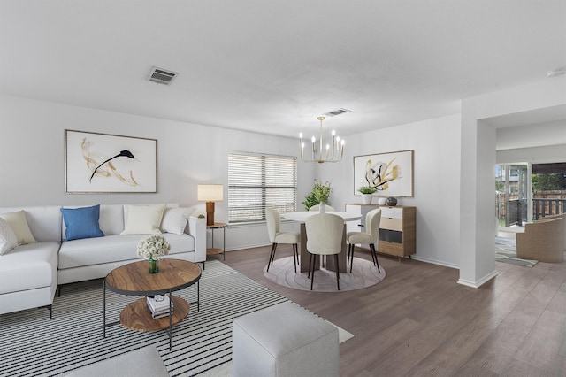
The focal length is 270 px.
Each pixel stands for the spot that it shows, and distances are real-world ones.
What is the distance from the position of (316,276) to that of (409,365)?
1.92m

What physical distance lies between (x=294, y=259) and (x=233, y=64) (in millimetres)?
2963

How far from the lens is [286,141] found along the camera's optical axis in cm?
619

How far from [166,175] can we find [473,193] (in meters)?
4.55

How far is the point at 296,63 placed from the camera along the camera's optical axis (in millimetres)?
2539

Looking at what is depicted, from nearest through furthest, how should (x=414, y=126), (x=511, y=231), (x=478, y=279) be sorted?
1. (x=478, y=279)
2. (x=414, y=126)
3. (x=511, y=231)

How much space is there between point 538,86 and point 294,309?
3.45m

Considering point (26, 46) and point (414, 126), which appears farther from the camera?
point (414, 126)

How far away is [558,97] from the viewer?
109 inches

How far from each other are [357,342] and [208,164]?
3.93 m

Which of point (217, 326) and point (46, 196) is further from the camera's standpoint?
point (46, 196)

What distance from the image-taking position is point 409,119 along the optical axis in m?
4.57

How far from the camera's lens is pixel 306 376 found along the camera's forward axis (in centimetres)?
131

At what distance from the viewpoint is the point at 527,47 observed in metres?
2.24

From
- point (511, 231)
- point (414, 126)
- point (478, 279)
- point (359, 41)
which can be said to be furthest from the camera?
point (511, 231)

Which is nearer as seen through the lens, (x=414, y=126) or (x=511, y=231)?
(x=414, y=126)

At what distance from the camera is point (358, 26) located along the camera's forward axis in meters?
1.97

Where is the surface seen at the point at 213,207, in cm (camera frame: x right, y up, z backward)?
(-121, -33, -474)

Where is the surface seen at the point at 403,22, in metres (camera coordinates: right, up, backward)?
(0.85, 1.17, -1.92)

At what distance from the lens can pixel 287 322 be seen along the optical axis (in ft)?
4.80

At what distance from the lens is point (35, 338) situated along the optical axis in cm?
219

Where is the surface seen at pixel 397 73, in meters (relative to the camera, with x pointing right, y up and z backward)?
(1.16, 1.17, -2.75)

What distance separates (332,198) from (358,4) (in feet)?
15.8
